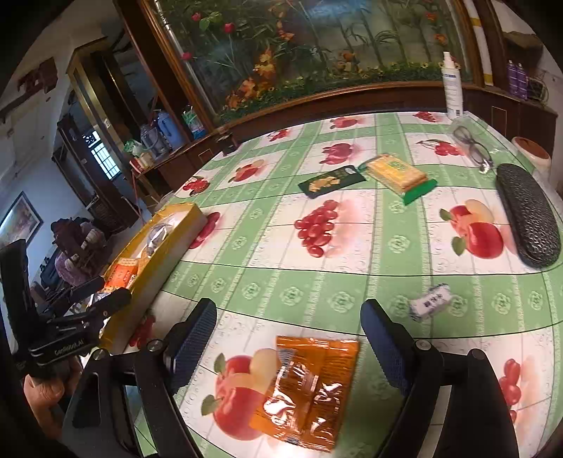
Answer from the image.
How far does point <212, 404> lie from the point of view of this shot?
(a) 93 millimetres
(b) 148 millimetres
(b) 148 millimetres
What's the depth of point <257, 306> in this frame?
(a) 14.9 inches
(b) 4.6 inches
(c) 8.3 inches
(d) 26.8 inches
(c) 8.3 inches
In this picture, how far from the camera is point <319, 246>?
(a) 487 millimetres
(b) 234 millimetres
(b) 234 millimetres
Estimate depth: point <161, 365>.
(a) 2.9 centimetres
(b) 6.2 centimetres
(b) 6.2 centimetres
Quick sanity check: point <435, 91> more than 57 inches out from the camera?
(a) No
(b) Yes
(a) No
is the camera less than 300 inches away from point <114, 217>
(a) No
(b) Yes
(b) Yes
